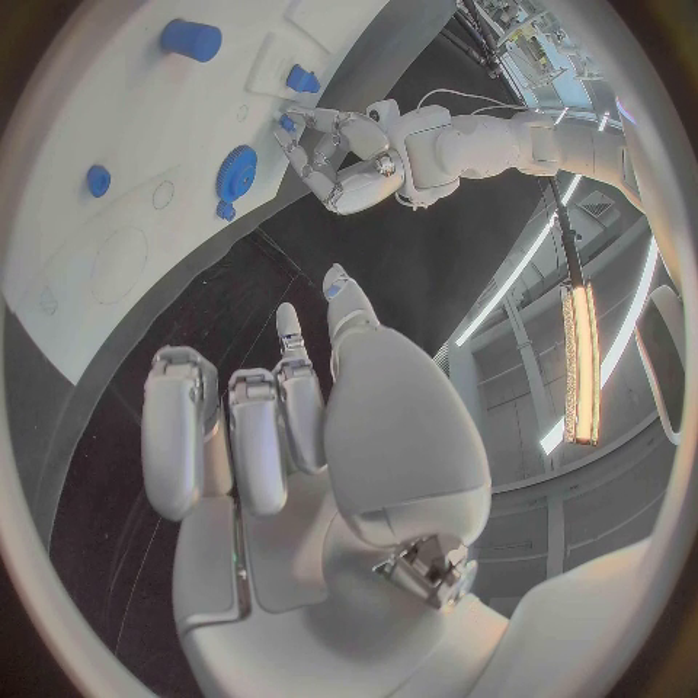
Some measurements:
**Question:** From where the camera is, is the spot at (204, 169) the more distant one compared to the spot at (268, 207)?
**Answer:** nope

**Question:** The spot at (186, 213) and the spot at (239, 303): which one is nearer to the camera?
**Answer:** spot at (186, 213)

**Question:** Work out how far the spot at (221, 330) is from the camera's viewpoint. [centimetres] Leave out the unit.
**Answer:** 63.6

**Question:** What is the depth value of the spot at (176, 274) in centimetres? Leave out the unit.
**Answer:** 20.2

**Question:** distance the spot at (239, 303) and the spot at (268, 207)
[centimetres] Leave out the unit.
**Answer:** 44.2

